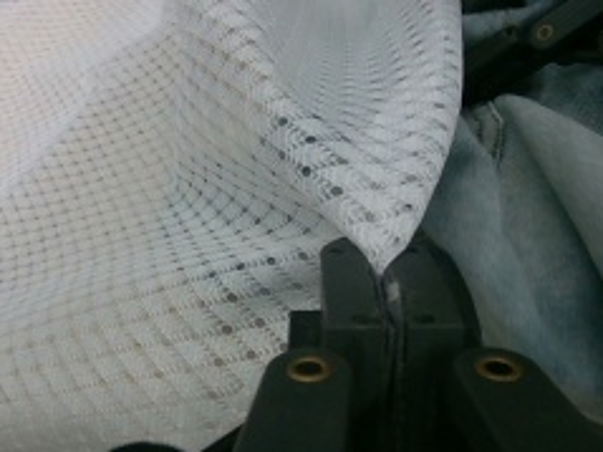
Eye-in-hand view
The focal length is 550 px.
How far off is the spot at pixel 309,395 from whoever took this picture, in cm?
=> 6.8
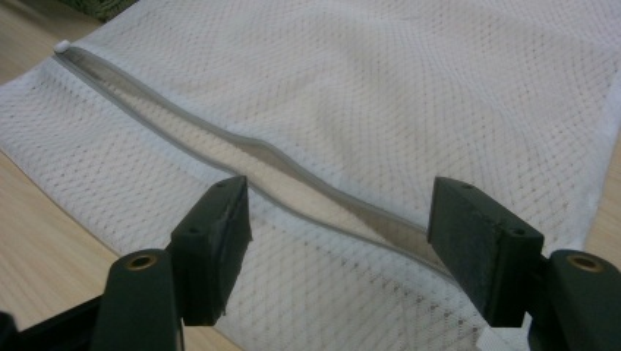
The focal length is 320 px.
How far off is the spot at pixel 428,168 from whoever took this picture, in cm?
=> 19.3
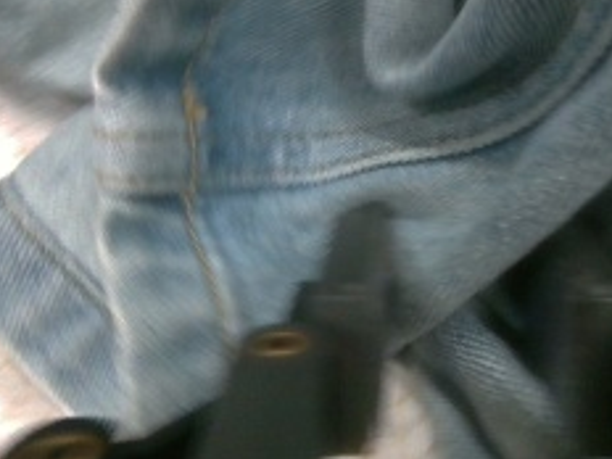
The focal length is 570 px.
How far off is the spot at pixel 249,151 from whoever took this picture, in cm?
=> 10.4
